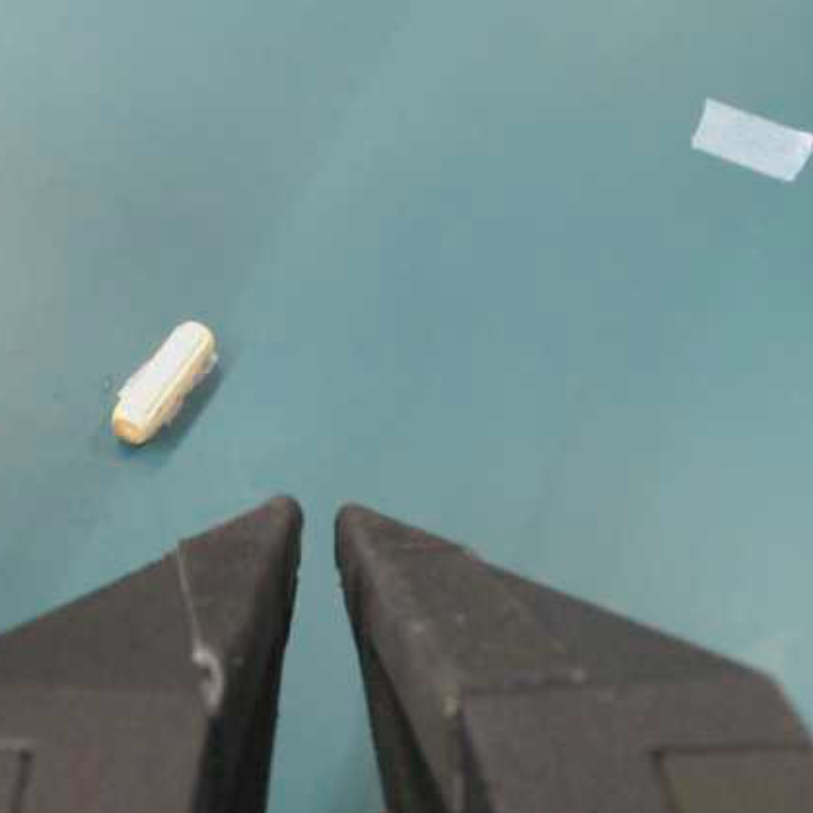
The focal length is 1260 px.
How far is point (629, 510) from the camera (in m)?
0.24
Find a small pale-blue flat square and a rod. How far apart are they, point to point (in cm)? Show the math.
Small pale-blue flat square: pixel (755, 137), depth ≈ 30.3 cm
Rod: pixel (164, 382), depth ≈ 22.2 cm
Gap across the image ≈ 14.8 cm
Depth gap = 30.3 − 22.2 = 8.1 cm
Distance = √(gap across the image² + depth gap²) = √(14.8² + 8.1²) = 16.9 cm
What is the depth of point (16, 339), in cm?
23.0
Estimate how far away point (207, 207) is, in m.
0.26
